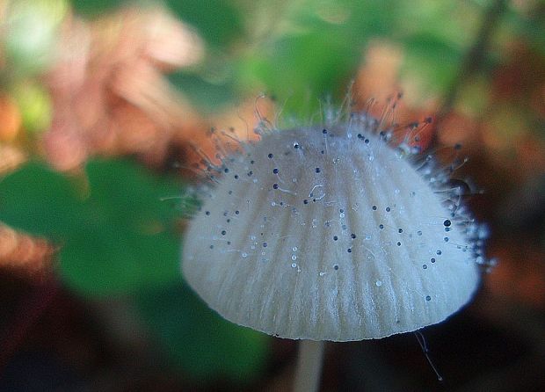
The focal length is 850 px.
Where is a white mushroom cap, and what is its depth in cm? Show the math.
Position in the image: (328, 239)
Edges: (191, 226), (473, 255)
Size in pixels = √((473 - 191)² + (255 - 226)²) = 283 px
True size ≈ 1.5 cm
Depth = focal length × true size / size in pixels = 850 × 1.5 / 283 = 4.5 cm
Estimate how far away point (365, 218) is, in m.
0.04
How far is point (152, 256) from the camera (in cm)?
6.3
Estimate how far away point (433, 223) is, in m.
0.05
